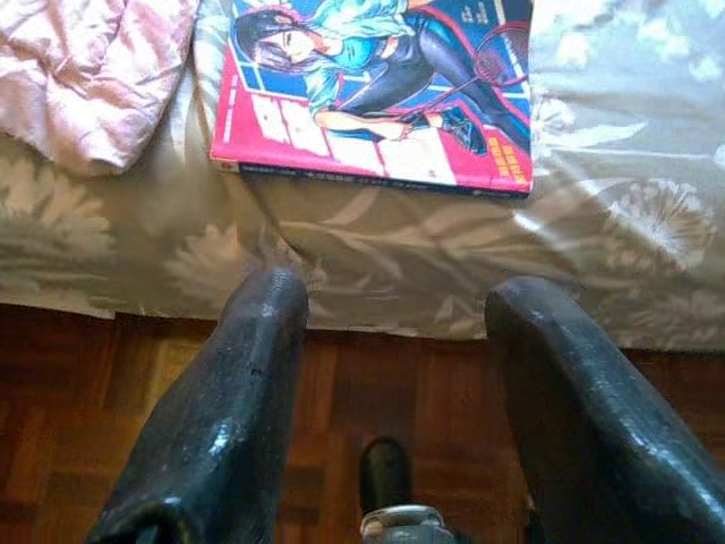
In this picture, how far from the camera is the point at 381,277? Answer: 37.7cm
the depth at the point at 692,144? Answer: 34.5cm
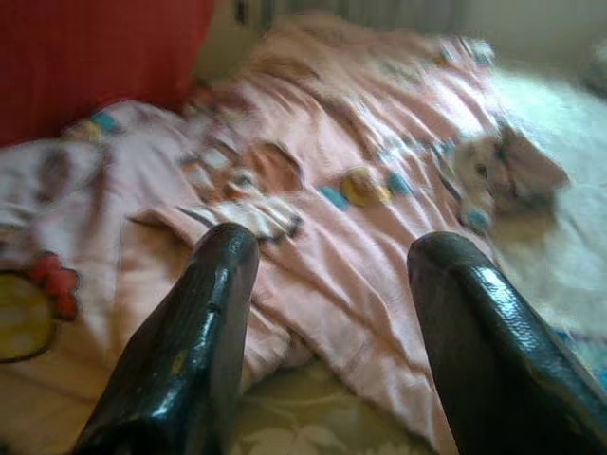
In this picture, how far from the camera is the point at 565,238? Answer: 60.4cm
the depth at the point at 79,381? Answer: 28.7cm
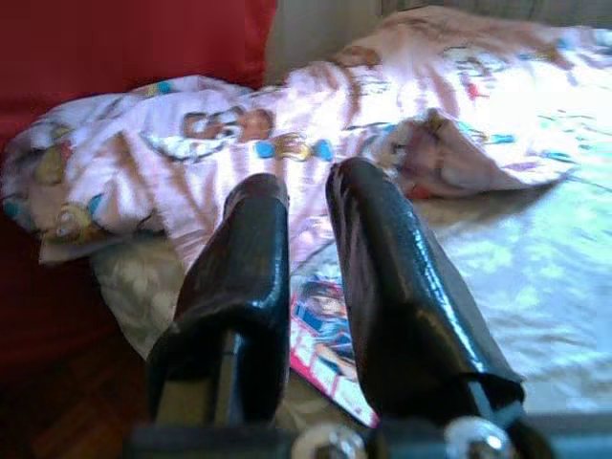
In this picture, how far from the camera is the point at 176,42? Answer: 78.7cm
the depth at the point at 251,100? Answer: 86.2cm
